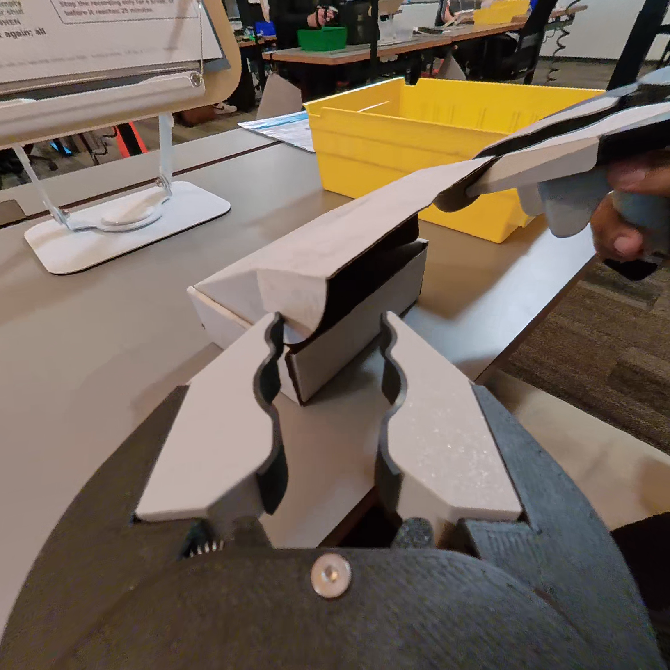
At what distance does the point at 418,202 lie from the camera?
0.576ft

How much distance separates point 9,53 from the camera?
27.0 cm

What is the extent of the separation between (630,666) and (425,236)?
376mm

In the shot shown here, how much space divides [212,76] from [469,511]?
46.7cm

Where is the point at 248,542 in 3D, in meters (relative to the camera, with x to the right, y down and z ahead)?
(-0.015, 0.036, 0.056)

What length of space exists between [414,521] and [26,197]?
730 mm

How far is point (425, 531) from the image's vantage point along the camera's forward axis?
0.188 feet

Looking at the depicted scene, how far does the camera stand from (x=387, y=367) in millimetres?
111

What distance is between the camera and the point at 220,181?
1.779 feet

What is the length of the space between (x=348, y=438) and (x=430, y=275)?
191mm

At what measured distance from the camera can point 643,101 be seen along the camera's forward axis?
20.0 centimetres

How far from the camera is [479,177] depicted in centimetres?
20.4

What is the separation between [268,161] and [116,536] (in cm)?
64.5

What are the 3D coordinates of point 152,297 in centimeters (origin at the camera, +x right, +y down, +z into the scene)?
(-17.7, -3.5, 32.3)

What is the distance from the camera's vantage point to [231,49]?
38.2 centimetres

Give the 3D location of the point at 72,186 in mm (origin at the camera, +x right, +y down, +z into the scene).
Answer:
(-432, -242, 558)

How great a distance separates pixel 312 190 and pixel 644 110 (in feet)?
1.254

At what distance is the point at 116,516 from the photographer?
0.198 feet
